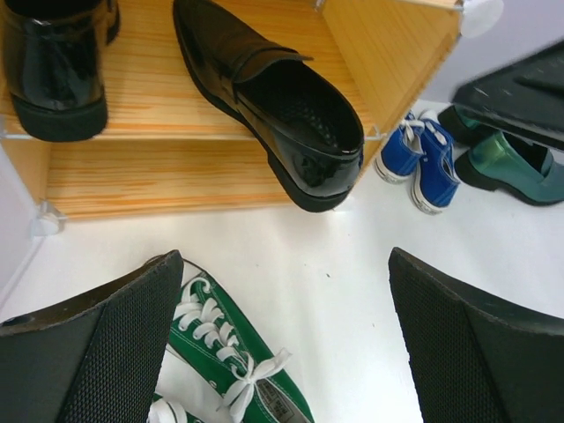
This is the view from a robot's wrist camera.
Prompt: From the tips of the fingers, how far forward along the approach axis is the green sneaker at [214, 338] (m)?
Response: 0.039 metres.

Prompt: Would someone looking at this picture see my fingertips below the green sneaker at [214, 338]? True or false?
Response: False.

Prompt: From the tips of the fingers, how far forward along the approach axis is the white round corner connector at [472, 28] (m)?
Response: 0.236 metres.

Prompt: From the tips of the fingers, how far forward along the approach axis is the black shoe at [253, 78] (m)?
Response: 0.219 metres.

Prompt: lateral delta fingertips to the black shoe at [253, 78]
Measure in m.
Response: 0.029 metres to the left.

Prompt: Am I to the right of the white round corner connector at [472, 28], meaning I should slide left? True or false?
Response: False.

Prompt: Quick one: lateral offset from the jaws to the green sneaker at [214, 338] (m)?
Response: 0.069 metres to the left.

